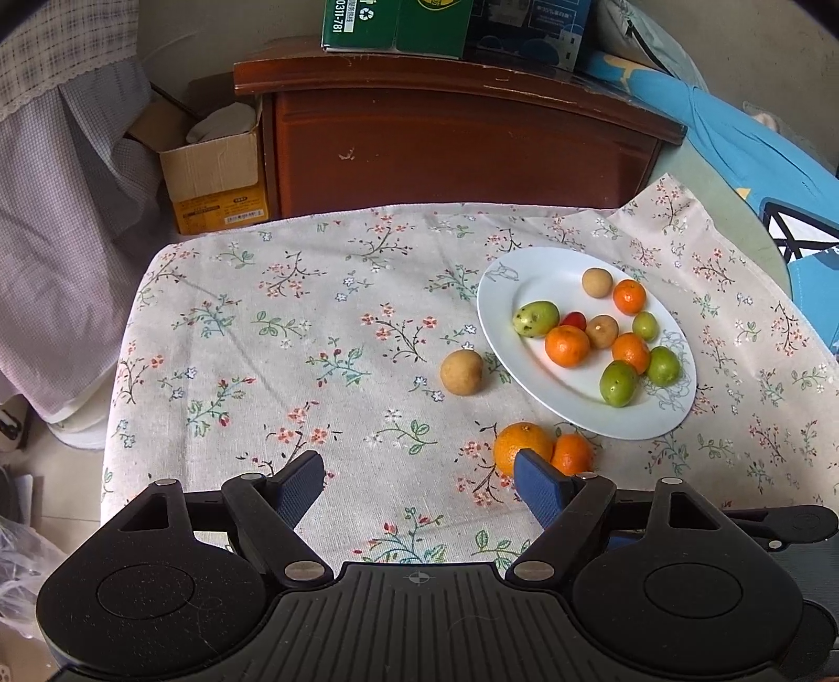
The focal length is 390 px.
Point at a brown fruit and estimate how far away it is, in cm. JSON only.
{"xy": [462, 371], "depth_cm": 24.0}
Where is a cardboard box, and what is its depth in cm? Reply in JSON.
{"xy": [215, 178], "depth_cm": 38.9}
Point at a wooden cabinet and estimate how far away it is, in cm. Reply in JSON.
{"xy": [462, 141], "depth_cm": 32.9}
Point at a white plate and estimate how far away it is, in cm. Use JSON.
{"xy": [530, 273], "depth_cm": 33.2}
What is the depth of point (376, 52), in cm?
23.7
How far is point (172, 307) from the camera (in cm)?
26.4
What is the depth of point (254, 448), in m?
0.210
